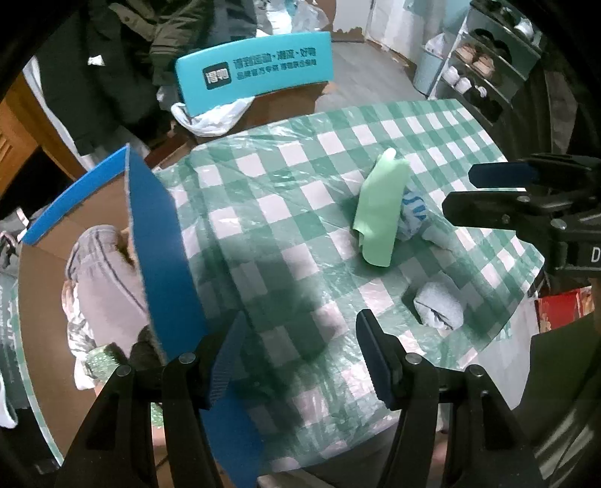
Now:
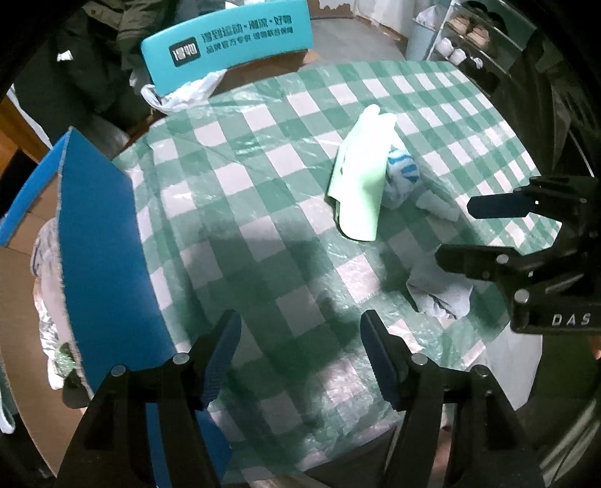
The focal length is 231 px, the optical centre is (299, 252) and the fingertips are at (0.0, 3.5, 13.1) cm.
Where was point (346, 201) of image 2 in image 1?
[367, 233]
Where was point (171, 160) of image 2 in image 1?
[216, 185]
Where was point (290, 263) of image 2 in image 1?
[322, 283]
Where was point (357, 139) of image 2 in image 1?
[377, 180]
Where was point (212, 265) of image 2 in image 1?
[259, 282]
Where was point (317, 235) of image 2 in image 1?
[344, 260]
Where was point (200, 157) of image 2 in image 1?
[242, 185]
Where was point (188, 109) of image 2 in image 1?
[228, 138]
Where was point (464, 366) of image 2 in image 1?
[459, 368]
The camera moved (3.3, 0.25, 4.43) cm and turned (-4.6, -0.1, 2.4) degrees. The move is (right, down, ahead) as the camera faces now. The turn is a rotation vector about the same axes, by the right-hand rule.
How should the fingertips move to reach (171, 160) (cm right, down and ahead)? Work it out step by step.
Match in image 1: (216, 185)
Lens distortion: too large to triangulate
Depth by eye ≈ 20.1 cm
Right of the camera ≈ -13.4 cm
Down from the camera ≈ -9.8 cm
Offset = (right, down, depth) - fingertips = (-13.4, -9.8, 20.1) - (0.0, 3.5, 13.1) = (-13.4, -13.3, 7.0) cm
Between the fingers? no
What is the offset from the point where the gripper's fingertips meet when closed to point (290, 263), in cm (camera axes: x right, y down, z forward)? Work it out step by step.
Match in image 1: (322, 283)
Lens distortion: small
Without the rotation = (322, 283) rotated by (4.6, 0.1, -2.4) degrees = (323, 263)
Parallax in x = 323 - 290 = 33 px
Pixels from centre = 323 - 299 = 24 px
Depth = (focal length · move right - pixels from centre · move ahead) / parallax = (231 · 3.3 - 24 · 4.43) / 33 = (762.3 - 106.32) / 33 = 655.98 / 33 = 19.9 cm
Right of the camera = (x - centre x) · depth / focal length = (290 - 299) · 19.9 / 231 = -0.8 cm
Down from the camera = (y - centre y) · depth / focal length = (263 - 252) · 19.9 / 231 = 0.9 cm
Offset = (right, down, depth) - fingertips = (-0.8, 0.9, 19.9) - (0.0, 3.5, 13.1) = (-0.8, -2.6, 6.8) cm
Between the fingers? no
